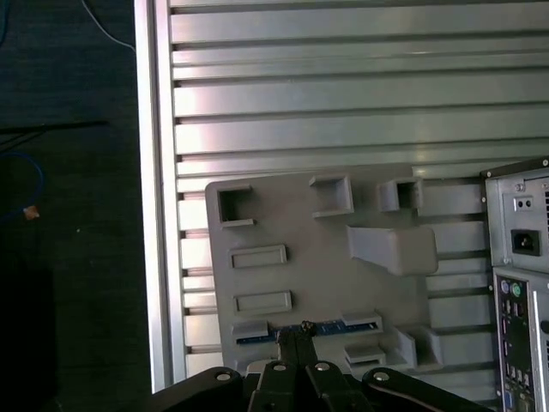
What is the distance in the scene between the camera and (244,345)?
0.342 m

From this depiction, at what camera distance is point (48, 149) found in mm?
1173

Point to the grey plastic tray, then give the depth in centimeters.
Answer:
[309, 278], 34.7 centimeters

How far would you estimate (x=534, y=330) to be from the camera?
299 mm

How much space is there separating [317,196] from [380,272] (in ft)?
0.332

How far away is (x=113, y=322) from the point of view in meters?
1.149

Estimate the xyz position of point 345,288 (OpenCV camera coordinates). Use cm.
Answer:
(7.4, 8.0, 34.8)

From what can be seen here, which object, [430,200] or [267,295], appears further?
[430,200]

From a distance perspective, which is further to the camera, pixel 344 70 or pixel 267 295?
pixel 344 70

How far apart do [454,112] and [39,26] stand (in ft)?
4.696

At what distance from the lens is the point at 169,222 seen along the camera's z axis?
0.351 meters

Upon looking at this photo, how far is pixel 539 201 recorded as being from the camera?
303 millimetres

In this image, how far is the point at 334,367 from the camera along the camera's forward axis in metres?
0.112

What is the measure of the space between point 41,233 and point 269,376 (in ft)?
4.347

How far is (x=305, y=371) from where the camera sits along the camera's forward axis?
115mm

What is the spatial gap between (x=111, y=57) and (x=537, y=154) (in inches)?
50.36

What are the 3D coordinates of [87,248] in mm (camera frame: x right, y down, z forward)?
(-639, 130, 1158)
